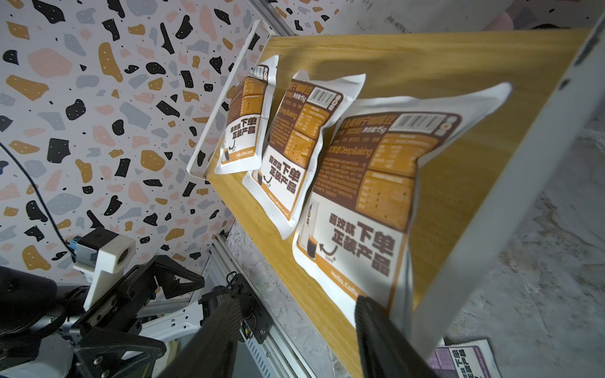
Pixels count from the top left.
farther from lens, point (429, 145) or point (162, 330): point (162, 330)
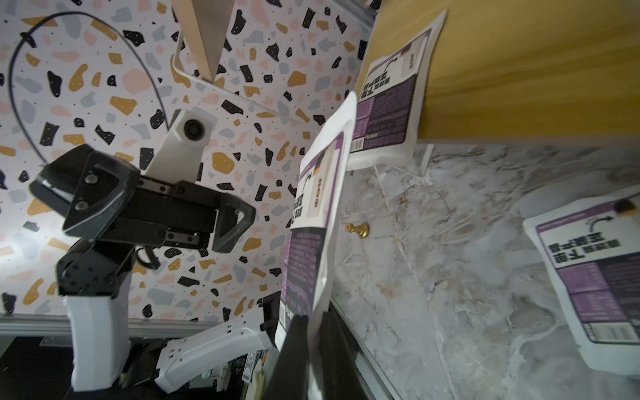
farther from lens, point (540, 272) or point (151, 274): point (151, 274)
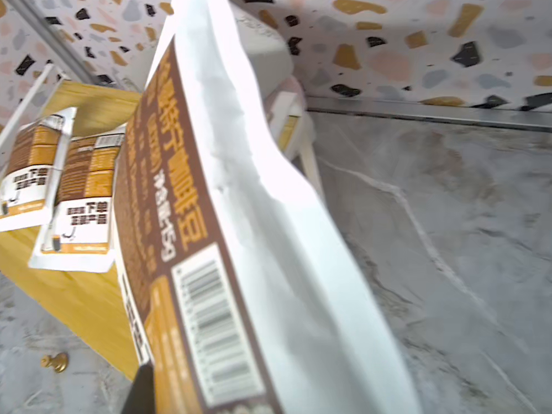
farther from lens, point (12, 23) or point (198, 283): point (12, 23)
